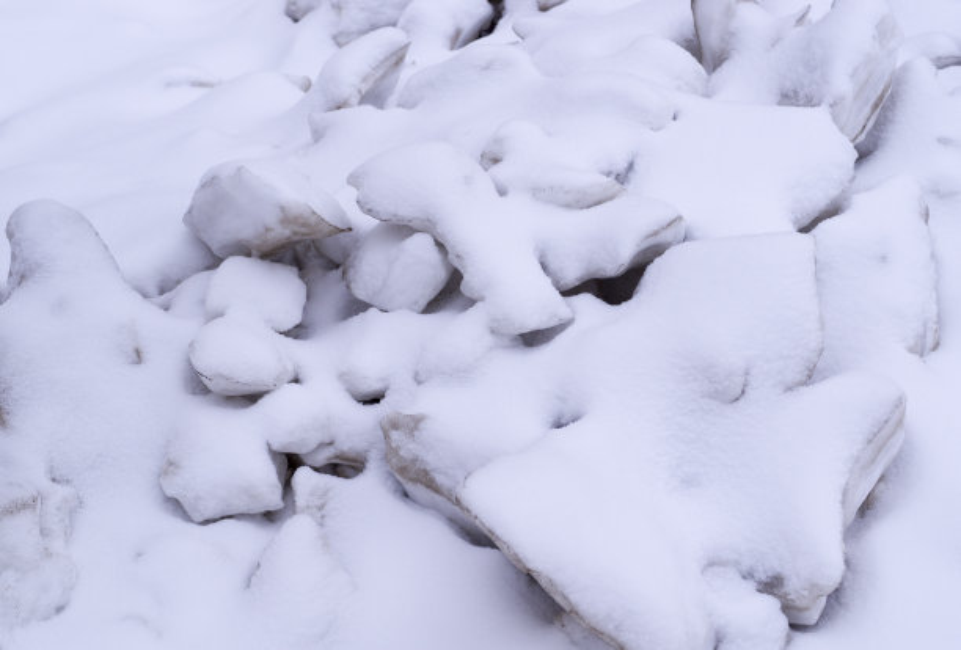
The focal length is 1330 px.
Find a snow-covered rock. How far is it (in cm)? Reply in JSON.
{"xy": [511, 231], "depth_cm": 281.3}
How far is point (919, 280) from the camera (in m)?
2.835
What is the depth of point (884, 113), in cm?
346.1
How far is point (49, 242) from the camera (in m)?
2.919
